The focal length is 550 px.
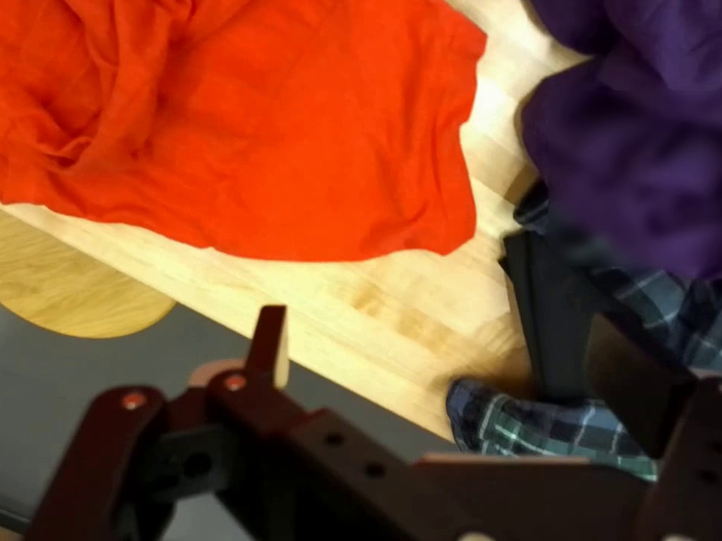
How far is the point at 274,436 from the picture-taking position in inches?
3.58

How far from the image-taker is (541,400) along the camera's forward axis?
1.363 feet

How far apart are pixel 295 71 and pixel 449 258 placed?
0.17 m

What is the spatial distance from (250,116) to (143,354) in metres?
1.51

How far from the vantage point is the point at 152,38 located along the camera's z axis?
28.5cm

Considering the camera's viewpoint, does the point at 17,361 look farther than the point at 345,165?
Yes

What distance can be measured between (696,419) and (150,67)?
27.7cm

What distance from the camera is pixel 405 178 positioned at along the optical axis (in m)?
0.36

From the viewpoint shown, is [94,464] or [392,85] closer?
[94,464]

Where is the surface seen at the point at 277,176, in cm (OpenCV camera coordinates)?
(-5.6, -6.2, 36.4)

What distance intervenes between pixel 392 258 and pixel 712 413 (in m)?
0.30

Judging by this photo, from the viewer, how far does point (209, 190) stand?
1.190 feet

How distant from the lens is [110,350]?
1.67 metres

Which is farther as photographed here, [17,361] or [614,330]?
[17,361]

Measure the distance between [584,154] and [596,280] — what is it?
100 mm

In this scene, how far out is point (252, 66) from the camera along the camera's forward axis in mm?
329

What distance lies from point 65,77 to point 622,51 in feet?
0.99

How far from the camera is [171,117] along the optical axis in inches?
13.40

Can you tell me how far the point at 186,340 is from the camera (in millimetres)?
1648

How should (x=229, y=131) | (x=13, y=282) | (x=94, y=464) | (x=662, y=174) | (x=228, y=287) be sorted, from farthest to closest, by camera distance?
1. (x=13, y=282)
2. (x=228, y=287)
3. (x=229, y=131)
4. (x=662, y=174)
5. (x=94, y=464)

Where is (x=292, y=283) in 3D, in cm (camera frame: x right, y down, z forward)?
(-5.2, 1.0, 40.9)

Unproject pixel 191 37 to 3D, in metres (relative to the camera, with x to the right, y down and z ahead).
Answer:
(-0.097, -0.134, 0.313)

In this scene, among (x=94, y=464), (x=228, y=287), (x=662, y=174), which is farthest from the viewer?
(x=228, y=287)
